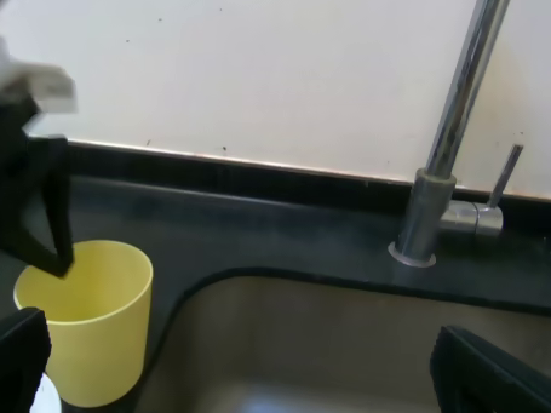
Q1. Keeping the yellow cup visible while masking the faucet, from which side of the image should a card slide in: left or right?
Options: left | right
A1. right

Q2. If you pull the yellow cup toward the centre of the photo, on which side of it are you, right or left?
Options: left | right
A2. right

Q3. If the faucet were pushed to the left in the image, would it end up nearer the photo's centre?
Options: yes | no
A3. yes

